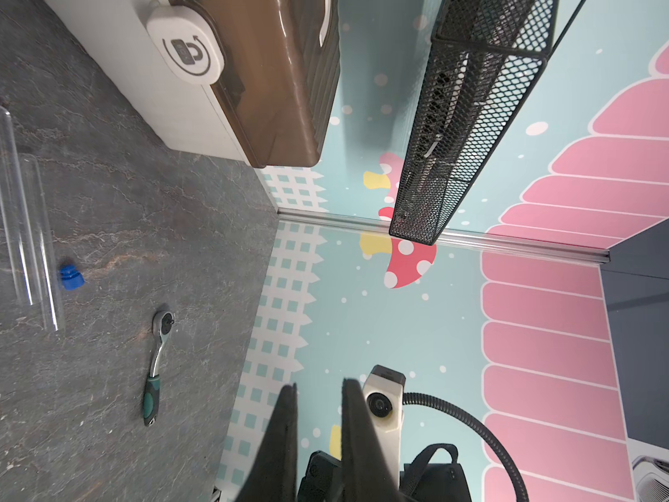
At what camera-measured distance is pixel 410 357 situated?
0.784 m

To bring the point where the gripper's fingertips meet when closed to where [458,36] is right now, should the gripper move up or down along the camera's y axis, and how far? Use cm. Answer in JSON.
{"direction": "up", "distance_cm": 20.2}

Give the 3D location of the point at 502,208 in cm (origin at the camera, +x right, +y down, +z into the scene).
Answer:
(41.8, -10.2, 73.2)

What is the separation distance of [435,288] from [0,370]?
0.845 meters

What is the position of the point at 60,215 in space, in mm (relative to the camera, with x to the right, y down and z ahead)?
(-261, -32, 248)

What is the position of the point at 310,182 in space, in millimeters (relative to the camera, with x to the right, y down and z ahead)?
(-67, -176, 757)

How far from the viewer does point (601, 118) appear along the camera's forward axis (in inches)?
18.57

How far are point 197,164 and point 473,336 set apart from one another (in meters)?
0.777

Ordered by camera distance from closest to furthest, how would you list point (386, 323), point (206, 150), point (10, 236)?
point (10, 236)
point (206, 150)
point (386, 323)

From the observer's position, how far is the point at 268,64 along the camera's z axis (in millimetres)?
223

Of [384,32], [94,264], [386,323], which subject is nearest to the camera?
[94,264]

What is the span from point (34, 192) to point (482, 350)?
905 millimetres

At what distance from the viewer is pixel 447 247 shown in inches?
34.64

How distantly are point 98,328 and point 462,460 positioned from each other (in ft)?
2.620

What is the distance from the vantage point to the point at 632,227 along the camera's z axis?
72.1cm

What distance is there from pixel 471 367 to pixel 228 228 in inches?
27.35

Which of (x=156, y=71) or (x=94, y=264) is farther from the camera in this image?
(x=94, y=264)

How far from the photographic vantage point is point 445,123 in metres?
0.286

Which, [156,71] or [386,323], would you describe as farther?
[386,323]

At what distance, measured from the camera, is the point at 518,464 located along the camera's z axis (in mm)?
697

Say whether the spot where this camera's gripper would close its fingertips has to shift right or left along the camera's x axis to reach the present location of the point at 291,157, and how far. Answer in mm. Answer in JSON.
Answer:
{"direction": "left", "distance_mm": 45}

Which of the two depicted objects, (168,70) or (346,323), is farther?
(346,323)

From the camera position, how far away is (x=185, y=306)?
45.9 cm

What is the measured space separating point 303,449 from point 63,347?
337 millimetres

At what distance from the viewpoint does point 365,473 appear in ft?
0.204

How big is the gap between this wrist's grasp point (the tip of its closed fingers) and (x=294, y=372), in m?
0.749

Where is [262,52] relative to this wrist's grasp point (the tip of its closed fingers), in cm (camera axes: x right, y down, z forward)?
(-5.1, -19.5, 11.7)
